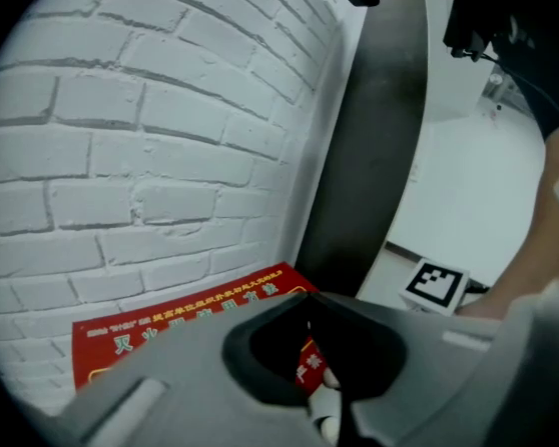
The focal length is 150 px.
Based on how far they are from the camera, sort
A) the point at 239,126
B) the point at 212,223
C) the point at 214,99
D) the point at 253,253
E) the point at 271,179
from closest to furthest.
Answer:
the point at 214,99
the point at 239,126
the point at 212,223
the point at 271,179
the point at 253,253

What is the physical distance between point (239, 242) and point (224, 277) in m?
0.088

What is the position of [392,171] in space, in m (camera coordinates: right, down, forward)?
(0.235, -0.110, 0.256)

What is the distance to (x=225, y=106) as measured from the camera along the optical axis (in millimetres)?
181

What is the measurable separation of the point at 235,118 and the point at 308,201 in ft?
0.812

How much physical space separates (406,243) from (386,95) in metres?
1.476

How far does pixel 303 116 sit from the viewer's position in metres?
0.276

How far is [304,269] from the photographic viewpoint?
41.7 centimetres

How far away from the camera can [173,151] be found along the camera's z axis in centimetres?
16.6

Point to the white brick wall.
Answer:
(155, 115)

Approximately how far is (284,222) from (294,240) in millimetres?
65

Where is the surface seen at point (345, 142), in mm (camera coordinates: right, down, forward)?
(153, -195, 313)

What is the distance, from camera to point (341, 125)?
31.2 cm

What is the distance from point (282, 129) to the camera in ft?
0.855

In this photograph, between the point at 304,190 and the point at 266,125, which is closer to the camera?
the point at 266,125

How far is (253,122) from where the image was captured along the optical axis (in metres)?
0.221

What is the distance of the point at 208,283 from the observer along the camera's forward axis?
0.950 ft

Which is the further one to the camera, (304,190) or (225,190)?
(304,190)
